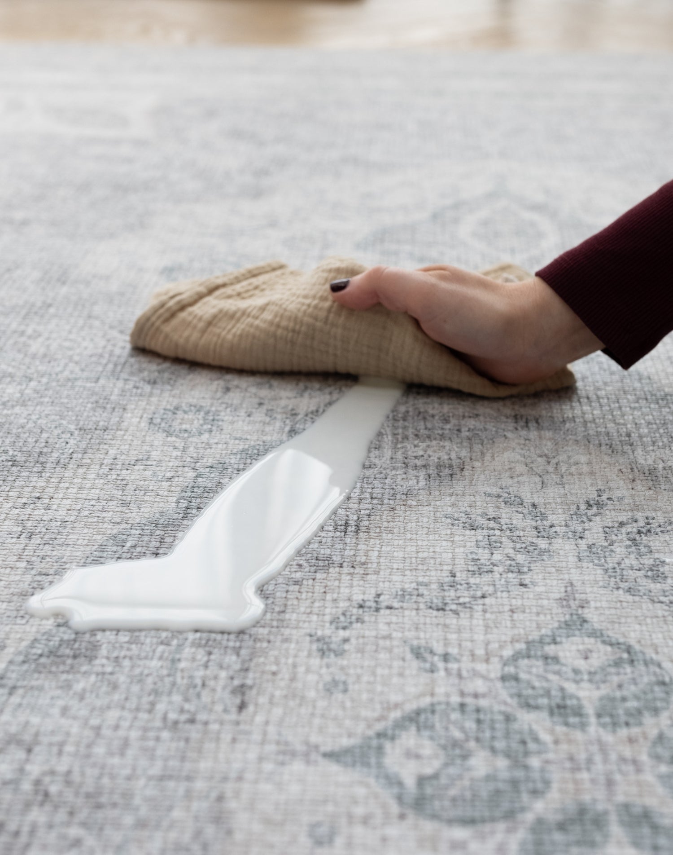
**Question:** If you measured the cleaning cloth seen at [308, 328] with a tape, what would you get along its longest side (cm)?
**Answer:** Approx. 25.6cm.

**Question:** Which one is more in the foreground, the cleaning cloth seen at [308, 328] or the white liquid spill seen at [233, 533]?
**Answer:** The white liquid spill.

